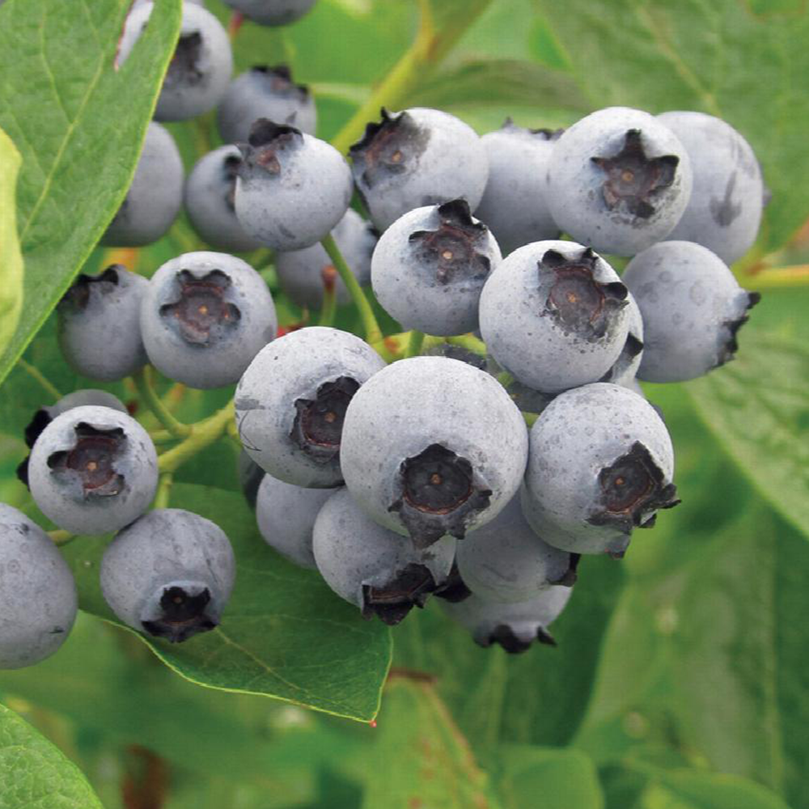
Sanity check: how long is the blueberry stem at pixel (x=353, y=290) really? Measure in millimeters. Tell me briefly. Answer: About 12 millimetres.
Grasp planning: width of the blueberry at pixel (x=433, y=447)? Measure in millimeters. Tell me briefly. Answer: roughly 16 millimetres
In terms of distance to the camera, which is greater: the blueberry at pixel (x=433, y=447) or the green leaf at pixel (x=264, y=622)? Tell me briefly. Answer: The green leaf, I'd say.
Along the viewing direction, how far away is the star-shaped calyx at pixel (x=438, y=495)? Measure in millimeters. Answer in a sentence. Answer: It's about 146 millimetres away.
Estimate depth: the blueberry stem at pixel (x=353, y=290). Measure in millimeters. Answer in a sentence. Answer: I'd say 177 millimetres.
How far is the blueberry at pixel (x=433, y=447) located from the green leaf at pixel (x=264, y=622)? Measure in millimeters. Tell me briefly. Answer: About 44 millimetres, straight-line.
